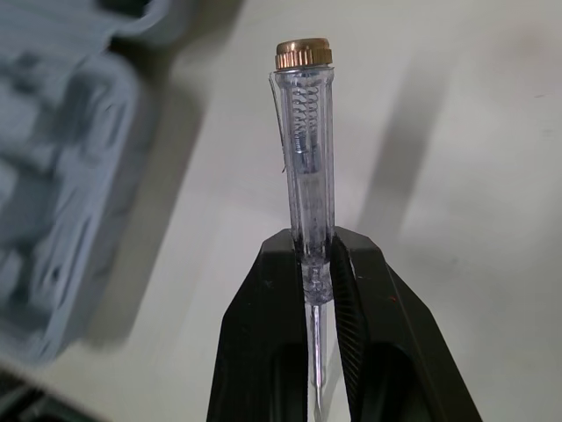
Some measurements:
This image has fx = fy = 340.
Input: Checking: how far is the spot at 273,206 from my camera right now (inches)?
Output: 5.0in
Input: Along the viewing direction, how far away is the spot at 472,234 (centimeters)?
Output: 11.4cm
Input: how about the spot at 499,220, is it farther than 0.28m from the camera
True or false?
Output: false
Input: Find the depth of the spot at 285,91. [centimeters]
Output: 7.9cm
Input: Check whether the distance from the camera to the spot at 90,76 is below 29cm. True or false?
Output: true
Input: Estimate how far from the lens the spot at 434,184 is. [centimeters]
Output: 11.7cm
